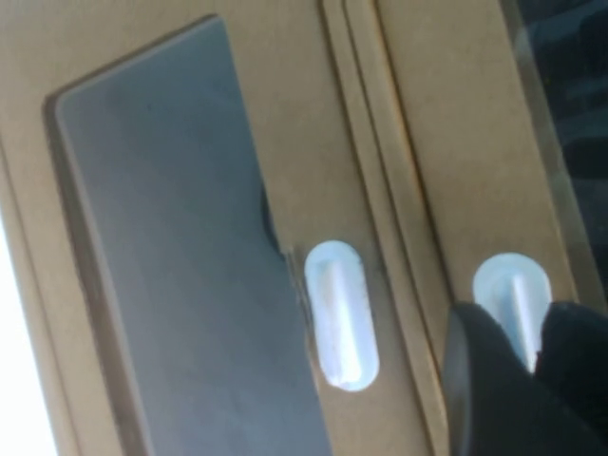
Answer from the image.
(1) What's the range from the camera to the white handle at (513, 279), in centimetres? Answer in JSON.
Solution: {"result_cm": 11.7}
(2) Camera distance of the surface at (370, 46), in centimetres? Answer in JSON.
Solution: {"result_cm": 12.5}
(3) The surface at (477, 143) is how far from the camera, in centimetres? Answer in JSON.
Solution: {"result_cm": 11.9}
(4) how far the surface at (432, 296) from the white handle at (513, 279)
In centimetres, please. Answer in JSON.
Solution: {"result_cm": 1.7}
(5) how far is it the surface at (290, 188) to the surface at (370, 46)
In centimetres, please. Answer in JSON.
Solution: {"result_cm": 3.6}
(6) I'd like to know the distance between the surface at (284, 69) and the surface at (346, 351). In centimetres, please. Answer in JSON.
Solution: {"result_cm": 6.7}
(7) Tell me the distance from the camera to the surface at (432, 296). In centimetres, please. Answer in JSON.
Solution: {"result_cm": 12.5}
